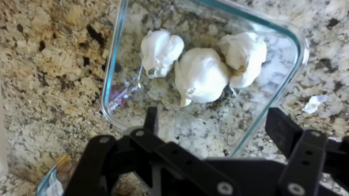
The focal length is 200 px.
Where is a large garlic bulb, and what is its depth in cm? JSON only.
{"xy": [201, 75], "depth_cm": 19.8}
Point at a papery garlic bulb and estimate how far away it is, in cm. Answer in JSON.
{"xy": [245, 58], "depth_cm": 18.7}
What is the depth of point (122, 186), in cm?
38.8
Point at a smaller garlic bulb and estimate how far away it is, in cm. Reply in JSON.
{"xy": [161, 53], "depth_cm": 21.8}
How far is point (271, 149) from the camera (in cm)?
27.6
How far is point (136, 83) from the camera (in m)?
0.27
